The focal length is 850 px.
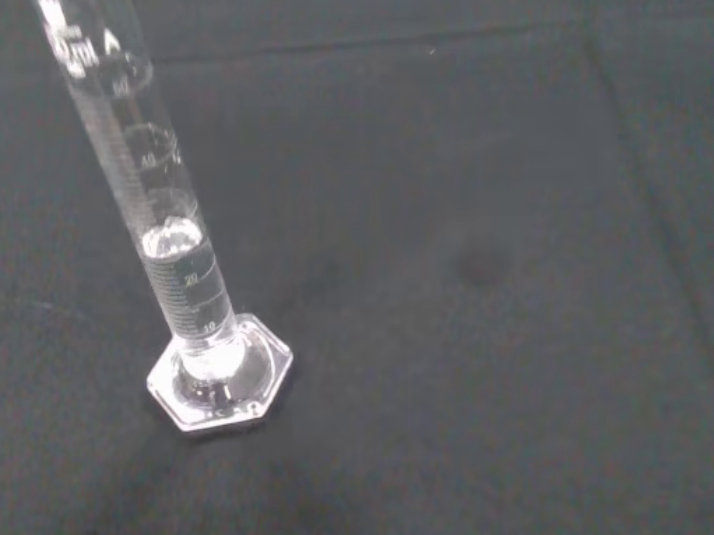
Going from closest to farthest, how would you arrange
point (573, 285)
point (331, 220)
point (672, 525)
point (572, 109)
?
1. point (672, 525)
2. point (573, 285)
3. point (331, 220)
4. point (572, 109)

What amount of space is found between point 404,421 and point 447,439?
1.9 cm

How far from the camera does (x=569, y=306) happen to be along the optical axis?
14.86 inches

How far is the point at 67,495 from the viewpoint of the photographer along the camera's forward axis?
0.338 meters

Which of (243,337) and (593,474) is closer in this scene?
(593,474)

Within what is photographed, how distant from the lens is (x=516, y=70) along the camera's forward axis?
1.671 feet

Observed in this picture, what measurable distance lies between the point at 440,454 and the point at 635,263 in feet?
0.441

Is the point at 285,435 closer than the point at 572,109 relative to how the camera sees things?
Yes

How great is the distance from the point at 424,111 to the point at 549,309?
164 millimetres

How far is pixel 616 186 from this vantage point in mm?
429

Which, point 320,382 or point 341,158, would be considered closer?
point 320,382

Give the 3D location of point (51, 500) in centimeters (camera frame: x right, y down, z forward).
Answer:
(-11.9, 9.1, 33.6)

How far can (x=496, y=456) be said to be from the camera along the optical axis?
0.330 metres

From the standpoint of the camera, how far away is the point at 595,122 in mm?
467

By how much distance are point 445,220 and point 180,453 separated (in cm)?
17.1

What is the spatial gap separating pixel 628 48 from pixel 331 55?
0.180 m

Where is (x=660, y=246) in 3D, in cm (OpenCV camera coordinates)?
(14.0, -1.0, 39.8)

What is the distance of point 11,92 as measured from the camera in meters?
0.550

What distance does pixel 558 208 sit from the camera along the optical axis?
1.385ft

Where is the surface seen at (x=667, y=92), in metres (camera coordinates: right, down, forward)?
(0.173, -0.098, 0.479)

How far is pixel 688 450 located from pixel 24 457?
261mm

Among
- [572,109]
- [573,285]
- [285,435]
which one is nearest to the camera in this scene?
[285,435]

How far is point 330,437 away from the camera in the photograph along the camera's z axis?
0.343 m
